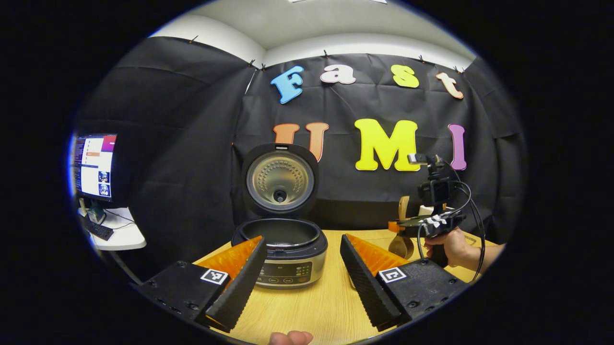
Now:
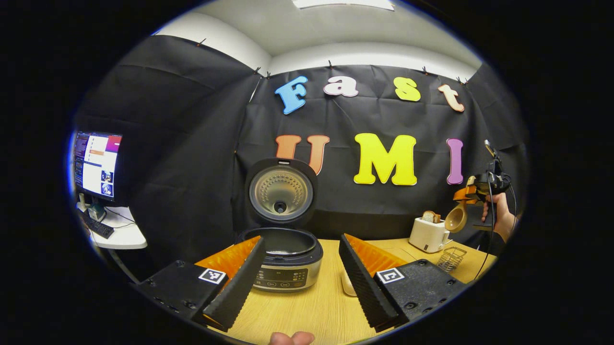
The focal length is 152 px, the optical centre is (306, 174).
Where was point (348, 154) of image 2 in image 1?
[349, 140]
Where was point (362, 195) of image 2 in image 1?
[365, 182]
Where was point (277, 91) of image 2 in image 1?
[273, 81]
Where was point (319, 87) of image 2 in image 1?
[315, 76]
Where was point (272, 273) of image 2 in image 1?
[274, 268]
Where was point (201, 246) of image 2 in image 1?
[200, 242]
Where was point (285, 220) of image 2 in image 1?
[285, 209]
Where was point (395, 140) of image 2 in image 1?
[397, 125]
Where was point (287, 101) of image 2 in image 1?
[283, 90]
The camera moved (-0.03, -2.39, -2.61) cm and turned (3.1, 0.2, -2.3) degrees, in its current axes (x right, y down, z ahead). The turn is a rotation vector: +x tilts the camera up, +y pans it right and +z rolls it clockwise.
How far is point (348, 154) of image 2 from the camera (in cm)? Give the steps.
Same point in image 1: (349, 140)
Lens distortion: too large to triangulate
Depth by eye: about 75.3 cm
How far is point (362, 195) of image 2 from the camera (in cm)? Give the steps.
Same point in image 1: (365, 182)
Lens distortion: small
Without the rotation = (365, 182) rotated by (-3.1, -0.2, 2.3) degrees = (364, 193)
Shift in x = 364 - 362 = 2 px, too small to triangulate
Depth by eye: about 70.2 cm
